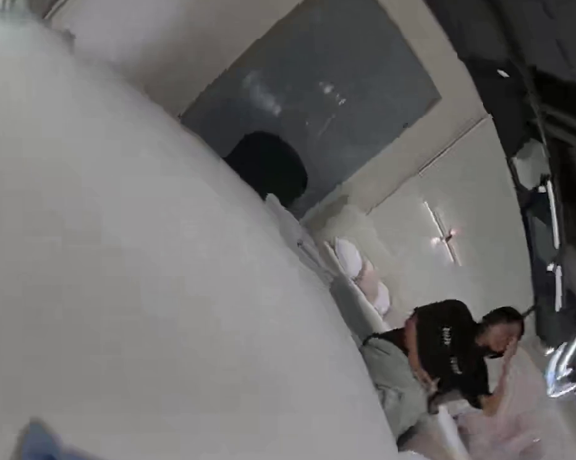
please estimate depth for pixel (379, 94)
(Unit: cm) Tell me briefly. Along the camera's viewing axis, pixel (379, 94) is 304.2 cm out.
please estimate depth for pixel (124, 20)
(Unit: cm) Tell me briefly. Along the camera's viewing axis, pixel (124, 20) is 218.4 cm out.
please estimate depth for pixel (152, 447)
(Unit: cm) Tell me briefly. Along the camera's viewing axis, pixel (152, 447) is 18.8 cm out.
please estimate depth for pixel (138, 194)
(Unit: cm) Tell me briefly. Along the camera's viewing axis, pixel (138, 194) is 47.1 cm out.
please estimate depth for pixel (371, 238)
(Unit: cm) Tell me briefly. Along the camera's viewing axis, pixel (371, 238) is 349.1 cm out.
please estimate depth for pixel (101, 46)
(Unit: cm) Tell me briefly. Along the camera's viewing axis, pixel (101, 46) is 220.9 cm out.
